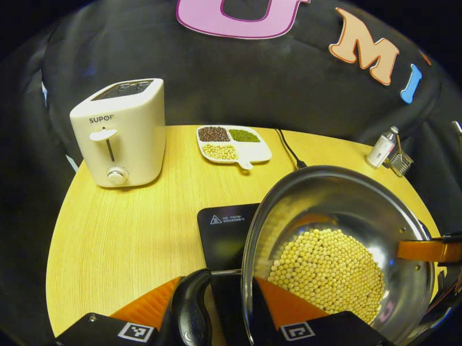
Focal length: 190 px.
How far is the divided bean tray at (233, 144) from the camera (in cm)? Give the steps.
Actual span ≈ 16.1 cm
Opposite edges: (196, 137), (272, 154)
Span in the image = √((272 − 196)² + (154 − 137)²) = 78 px
Depth = focal length × actual span / span in the image = 190 × 16.1 / 78 = 39.2 cm
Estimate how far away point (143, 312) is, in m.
0.08
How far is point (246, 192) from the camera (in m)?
0.29
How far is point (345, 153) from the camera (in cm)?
47.6
